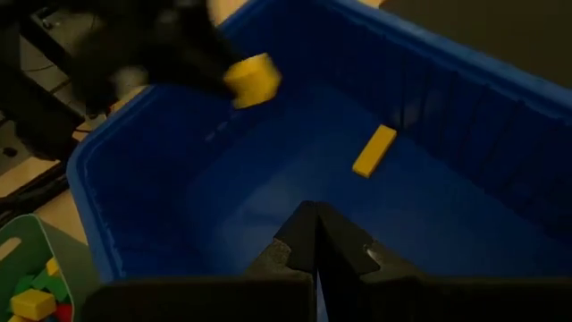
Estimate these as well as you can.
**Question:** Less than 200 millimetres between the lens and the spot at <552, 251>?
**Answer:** Nope

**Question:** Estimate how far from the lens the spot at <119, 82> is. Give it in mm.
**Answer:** 202 millimetres

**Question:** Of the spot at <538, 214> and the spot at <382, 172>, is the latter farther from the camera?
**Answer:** Yep

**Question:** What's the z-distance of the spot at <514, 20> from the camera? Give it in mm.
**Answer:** 507 millimetres

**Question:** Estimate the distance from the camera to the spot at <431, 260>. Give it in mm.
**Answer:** 378 millimetres

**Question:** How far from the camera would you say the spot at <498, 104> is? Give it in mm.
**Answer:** 267 millimetres

